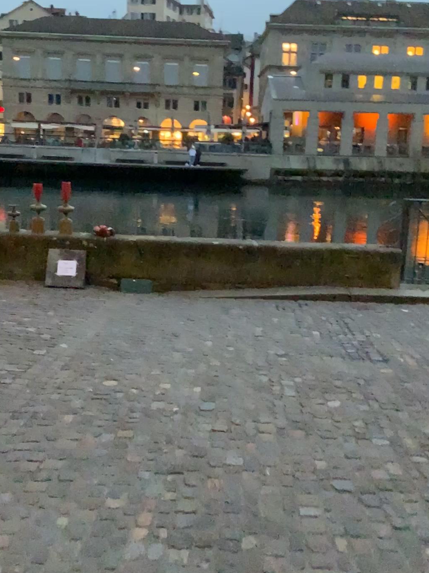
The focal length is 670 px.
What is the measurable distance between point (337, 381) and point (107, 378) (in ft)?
4.98

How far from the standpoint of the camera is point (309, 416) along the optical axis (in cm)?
380

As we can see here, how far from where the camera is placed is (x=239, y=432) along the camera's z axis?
139 inches

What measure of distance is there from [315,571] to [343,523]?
363 mm

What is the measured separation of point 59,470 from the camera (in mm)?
3014

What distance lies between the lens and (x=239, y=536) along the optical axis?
2.51m

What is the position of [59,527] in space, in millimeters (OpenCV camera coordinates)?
(-585, 908, 2540)

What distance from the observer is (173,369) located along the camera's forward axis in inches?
183

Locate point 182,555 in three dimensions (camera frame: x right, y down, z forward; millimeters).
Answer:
(-112, 942, 2369)

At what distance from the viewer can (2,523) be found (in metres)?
2.55

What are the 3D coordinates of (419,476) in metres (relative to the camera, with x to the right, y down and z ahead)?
(0.93, 0.86, 3.07)

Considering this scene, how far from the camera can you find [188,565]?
2.31 metres

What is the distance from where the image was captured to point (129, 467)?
3.07 meters

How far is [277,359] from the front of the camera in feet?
16.1
